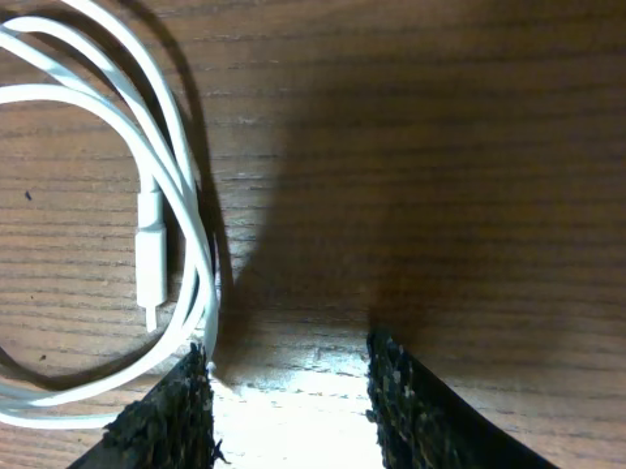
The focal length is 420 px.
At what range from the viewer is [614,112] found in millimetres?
77

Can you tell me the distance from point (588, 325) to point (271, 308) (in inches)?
2.52

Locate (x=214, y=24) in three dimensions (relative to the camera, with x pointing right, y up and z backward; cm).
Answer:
(-1.9, 4.1, -8.1)

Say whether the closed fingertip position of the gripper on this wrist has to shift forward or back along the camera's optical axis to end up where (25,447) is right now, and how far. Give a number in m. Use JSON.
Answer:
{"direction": "forward", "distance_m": 0.018}

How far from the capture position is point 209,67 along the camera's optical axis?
8.3 cm

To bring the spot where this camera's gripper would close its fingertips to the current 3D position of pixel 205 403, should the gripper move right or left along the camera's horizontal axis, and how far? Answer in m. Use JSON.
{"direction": "left", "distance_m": 0.017}

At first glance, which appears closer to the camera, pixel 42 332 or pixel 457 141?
pixel 457 141

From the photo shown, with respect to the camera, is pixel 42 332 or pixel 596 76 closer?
pixel 596 76

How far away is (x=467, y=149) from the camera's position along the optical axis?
0.081 meters

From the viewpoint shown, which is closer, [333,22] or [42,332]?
[333,22]

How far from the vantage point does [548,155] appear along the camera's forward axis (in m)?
0.080

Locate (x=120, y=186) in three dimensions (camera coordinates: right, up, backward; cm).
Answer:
(-4.2, 1.0, -9.0)

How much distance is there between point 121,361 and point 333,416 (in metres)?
0.053

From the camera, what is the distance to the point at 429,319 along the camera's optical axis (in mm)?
91

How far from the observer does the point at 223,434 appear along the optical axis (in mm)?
104

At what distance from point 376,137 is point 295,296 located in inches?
1.48

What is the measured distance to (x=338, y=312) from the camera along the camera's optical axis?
93 mm

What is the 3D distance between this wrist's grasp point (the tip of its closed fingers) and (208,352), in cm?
1.8

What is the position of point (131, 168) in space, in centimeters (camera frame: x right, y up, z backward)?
(-3.9, 1.4, -8.9)

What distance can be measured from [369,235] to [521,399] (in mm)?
48

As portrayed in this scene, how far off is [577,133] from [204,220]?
0.073 m

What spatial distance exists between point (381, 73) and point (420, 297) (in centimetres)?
4.5

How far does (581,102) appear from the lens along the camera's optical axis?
0.077 meters

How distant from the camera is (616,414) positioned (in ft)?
0.299

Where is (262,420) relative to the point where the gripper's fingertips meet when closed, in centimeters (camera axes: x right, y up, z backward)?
(-0.5, -1.0, -0.7)
